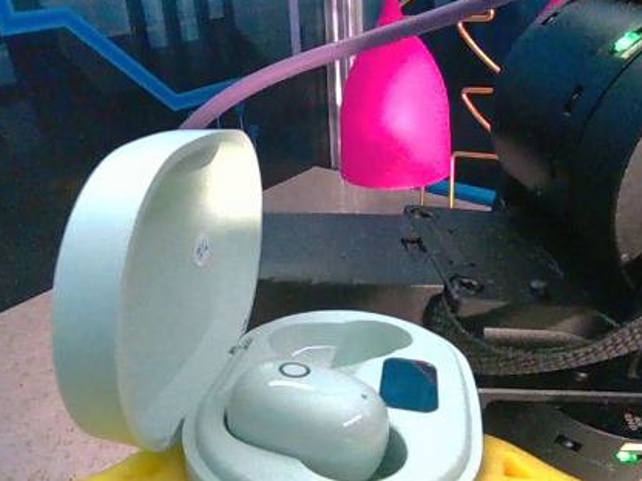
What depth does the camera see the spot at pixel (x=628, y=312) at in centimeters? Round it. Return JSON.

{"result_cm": 12}

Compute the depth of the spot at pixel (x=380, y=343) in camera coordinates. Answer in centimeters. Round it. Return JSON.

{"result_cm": 11}

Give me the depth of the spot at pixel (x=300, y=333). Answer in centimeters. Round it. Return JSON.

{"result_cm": 11}

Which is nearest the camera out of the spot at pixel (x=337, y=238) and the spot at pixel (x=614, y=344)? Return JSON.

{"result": "spot at pixel (x=614, y=344)"}

